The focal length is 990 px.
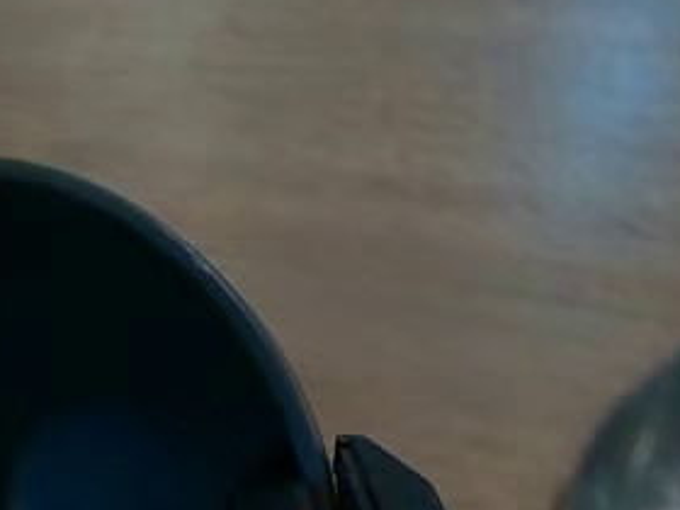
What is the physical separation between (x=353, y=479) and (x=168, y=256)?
1.15 inches

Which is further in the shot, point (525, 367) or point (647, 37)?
point (647, 37)

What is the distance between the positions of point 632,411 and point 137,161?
0.149 metres

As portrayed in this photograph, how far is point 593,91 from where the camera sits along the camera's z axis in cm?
31.6

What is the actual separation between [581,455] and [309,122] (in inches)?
5.19

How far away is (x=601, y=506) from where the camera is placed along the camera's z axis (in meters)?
0.191

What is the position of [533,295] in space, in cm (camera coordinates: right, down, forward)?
(4.6, 1.0, 24.7)

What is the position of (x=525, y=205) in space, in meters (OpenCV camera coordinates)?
(0.048, -0.013, 0.272)

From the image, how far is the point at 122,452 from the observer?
0.475 ft

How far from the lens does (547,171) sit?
0.284 m

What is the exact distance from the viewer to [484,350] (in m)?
0.232

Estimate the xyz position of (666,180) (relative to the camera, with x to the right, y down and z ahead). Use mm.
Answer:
(87, -19, 284)

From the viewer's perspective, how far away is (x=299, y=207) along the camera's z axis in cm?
26.7

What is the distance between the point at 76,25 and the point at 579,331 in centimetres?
19.9

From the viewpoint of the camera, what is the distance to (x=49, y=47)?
323 mm

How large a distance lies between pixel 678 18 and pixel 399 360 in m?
0.189

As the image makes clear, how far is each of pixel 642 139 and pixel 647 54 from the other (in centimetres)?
4.8

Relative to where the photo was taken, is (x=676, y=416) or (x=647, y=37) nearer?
(x=676, y=416)

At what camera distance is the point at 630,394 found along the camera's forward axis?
224 mm

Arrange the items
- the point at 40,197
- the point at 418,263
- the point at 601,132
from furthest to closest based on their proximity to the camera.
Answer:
1. the point at 601,132
2. the point at 418,263
3. the point at 40,197

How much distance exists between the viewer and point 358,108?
0.304m

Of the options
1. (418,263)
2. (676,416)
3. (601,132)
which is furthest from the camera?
(601,132)
